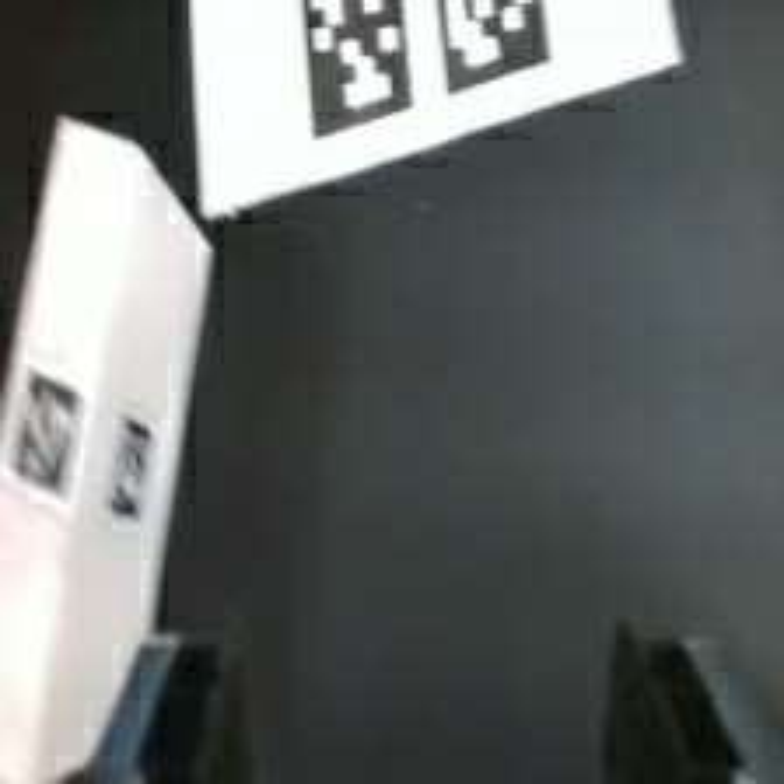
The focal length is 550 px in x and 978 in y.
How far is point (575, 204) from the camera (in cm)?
23.0
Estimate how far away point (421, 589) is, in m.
0.218
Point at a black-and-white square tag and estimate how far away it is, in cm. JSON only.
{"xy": [50, 428], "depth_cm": 17.8}
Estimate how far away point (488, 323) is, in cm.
22.7
